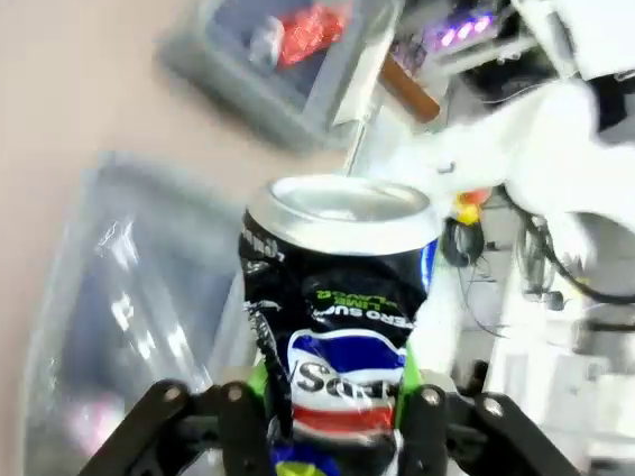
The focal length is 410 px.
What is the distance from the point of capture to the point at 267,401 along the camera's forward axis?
0.107m

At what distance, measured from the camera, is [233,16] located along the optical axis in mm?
451

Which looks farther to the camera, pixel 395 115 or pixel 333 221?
pixel 395 115

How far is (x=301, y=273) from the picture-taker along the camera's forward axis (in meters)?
0.091

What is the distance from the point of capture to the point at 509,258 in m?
0.984

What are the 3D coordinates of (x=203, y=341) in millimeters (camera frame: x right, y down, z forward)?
(-124, 113, 423)

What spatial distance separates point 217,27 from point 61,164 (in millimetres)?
244

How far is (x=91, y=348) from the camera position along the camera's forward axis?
348mm

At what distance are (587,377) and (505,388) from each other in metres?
0.392

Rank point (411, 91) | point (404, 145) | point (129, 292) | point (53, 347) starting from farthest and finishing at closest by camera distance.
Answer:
point (411, 91), point (404, 145), point (129, 292), point (53, 347)

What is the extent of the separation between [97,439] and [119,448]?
338mm

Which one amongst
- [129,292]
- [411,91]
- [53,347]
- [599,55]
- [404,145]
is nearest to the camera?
[53,347]

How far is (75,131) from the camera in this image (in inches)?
13.79

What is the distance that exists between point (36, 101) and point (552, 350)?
1.235 m

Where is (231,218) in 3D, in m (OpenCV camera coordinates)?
(-0.081, -0.019, 0.377)

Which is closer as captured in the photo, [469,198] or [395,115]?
[469,198]

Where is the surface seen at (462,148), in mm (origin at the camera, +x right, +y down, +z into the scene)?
(234, -144, 618)

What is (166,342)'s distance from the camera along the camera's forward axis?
39.7cm

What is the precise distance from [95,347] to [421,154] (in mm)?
573

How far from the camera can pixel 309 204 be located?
108 mm

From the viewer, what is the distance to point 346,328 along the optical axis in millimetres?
96

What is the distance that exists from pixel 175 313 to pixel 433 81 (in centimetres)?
208.2

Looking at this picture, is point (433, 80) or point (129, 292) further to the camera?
point (433, 80)
